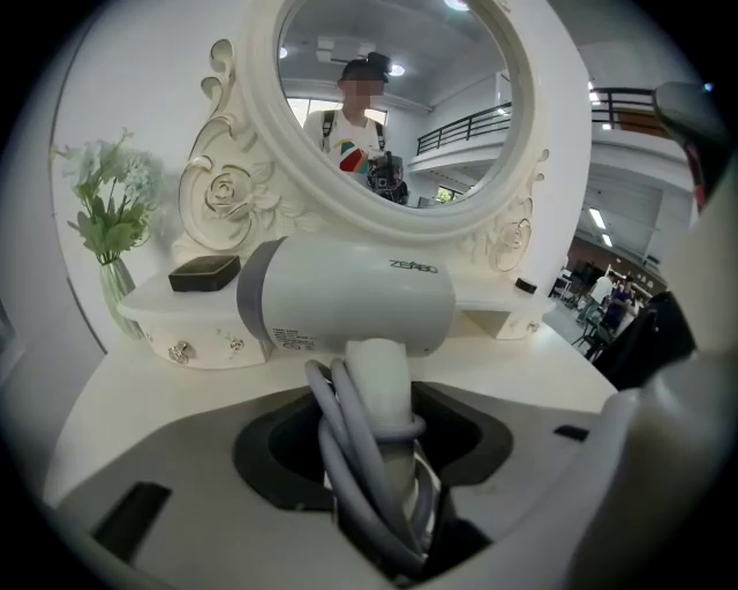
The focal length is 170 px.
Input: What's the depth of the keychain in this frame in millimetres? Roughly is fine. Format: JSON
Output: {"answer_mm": null}
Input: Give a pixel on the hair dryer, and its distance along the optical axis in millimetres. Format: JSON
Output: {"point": [346, 301], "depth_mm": 74}
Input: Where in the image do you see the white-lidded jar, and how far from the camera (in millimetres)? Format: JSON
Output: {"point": null, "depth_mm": null}
